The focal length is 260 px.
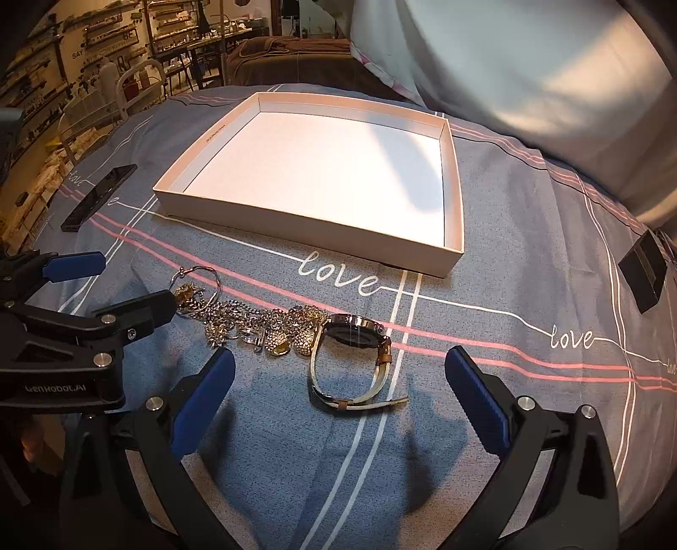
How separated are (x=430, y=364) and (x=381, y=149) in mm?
260

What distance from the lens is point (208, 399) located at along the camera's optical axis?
0.082 metres

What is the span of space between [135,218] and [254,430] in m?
0.275

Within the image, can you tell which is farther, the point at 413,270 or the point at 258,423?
the point at 413,270

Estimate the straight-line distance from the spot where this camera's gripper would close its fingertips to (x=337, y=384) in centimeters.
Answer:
5.4

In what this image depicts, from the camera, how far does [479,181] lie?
28.0cm

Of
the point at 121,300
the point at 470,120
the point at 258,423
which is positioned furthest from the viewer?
the point at 470,120

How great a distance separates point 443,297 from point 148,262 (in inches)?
10.84

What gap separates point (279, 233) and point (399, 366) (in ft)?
0.476

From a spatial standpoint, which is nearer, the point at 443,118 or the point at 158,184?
the point at 158,184

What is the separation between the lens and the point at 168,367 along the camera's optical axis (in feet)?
0.508

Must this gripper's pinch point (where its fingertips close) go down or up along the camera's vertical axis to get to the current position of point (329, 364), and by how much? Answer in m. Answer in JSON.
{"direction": "down", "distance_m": 0.027}

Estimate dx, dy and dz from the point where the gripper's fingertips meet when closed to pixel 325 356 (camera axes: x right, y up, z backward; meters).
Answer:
(-0.009, -0.022, -0.049)

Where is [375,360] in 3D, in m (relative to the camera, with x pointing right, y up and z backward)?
(0.027, -0.063, -0.180)

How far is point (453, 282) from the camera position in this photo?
0.211m

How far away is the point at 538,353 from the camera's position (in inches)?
6.91

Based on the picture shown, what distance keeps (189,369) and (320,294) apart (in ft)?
0.381

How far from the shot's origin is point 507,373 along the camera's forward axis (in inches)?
6.45

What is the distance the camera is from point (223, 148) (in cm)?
30.0

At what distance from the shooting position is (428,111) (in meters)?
0.373

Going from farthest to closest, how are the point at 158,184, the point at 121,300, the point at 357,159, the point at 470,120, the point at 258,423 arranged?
the point at 470,120, the point at 357,159, the point at 158,184, the point at 121,300, the point at 258,423

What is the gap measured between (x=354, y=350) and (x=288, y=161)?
0.223 meters

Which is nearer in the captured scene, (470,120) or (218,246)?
(218,246)

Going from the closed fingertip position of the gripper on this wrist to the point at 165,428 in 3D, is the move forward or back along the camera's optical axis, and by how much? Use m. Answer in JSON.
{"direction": "back", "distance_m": 0.073}

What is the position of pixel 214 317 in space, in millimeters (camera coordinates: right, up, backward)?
(-94, -34, -182)

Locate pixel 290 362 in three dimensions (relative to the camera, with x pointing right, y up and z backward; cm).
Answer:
(-3.3, -6.2, -17.2)

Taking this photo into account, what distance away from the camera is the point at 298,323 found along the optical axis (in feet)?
0.605
